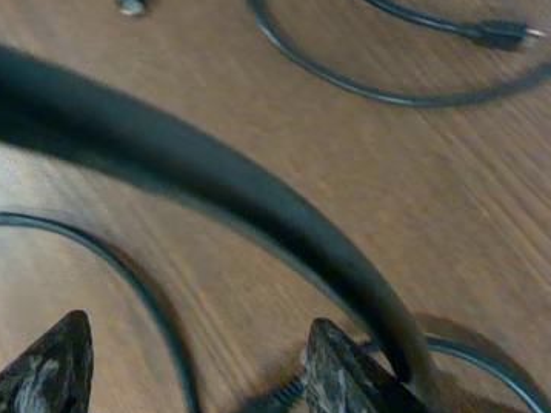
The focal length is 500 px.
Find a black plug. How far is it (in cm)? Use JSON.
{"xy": [494, 34], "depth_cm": 23.6}
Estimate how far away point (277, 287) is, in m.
0.23
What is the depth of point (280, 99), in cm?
25.7
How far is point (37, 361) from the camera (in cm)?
7.3
